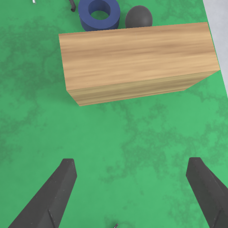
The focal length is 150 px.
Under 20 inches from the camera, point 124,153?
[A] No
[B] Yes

B

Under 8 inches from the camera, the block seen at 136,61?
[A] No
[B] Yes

B

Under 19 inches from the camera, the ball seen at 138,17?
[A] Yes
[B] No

A

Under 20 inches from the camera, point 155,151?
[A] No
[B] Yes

B

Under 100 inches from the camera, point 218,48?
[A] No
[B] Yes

B

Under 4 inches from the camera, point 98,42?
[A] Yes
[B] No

B

